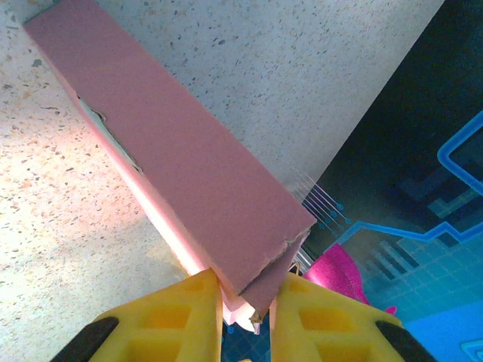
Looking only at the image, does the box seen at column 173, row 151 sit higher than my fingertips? yep
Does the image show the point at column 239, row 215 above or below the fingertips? above
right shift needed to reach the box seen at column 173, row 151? nope
